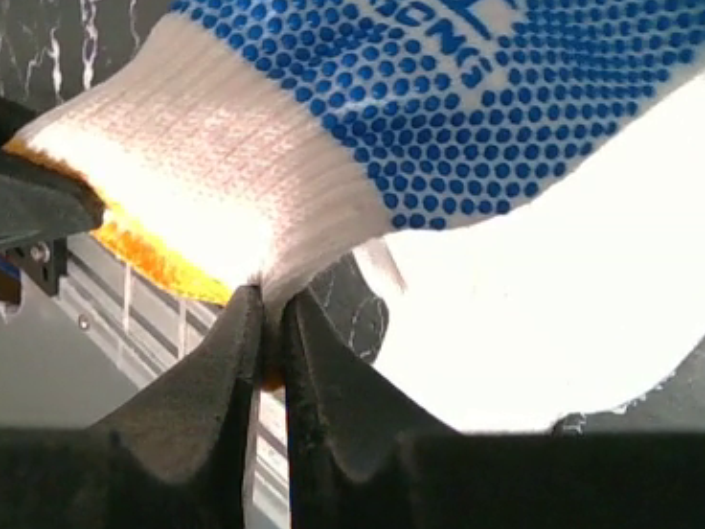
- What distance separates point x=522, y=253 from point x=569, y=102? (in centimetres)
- Looks like 8.8 centimetres.
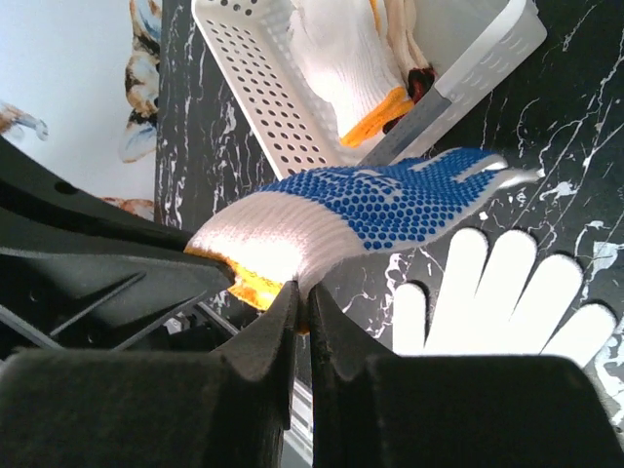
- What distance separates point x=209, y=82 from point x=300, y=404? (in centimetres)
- Looks like 45.8 centimetres.
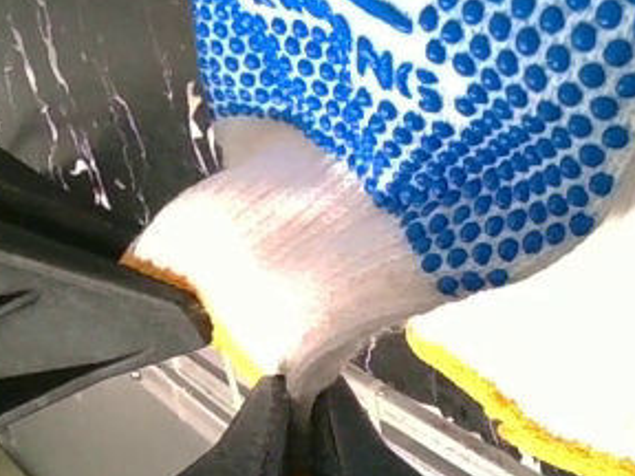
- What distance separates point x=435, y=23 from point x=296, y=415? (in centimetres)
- Looks like 5.9 centimetres.
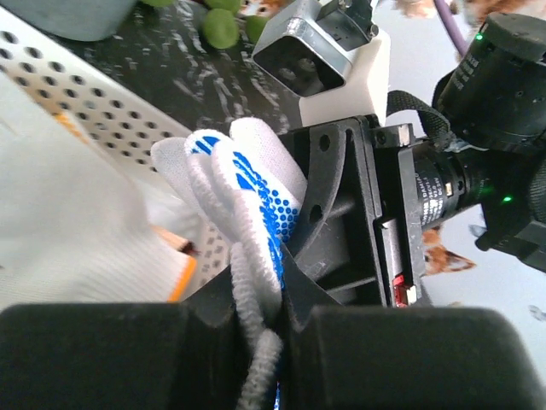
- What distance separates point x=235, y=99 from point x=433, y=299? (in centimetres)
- Looks like 64.3 centimetres.
